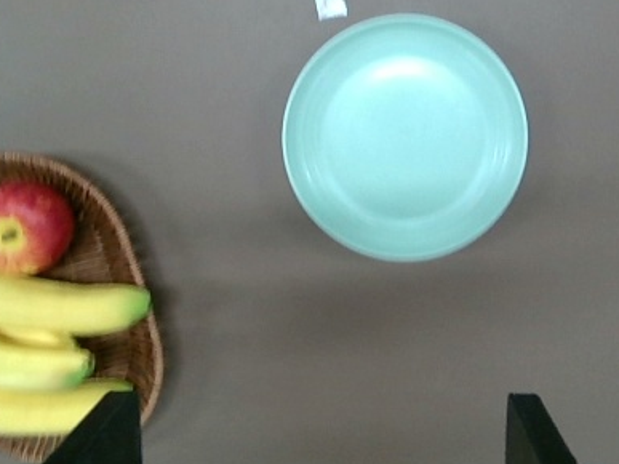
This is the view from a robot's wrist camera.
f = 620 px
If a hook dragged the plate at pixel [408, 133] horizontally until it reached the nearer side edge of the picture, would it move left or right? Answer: right
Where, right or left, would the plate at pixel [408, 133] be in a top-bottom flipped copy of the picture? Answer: right
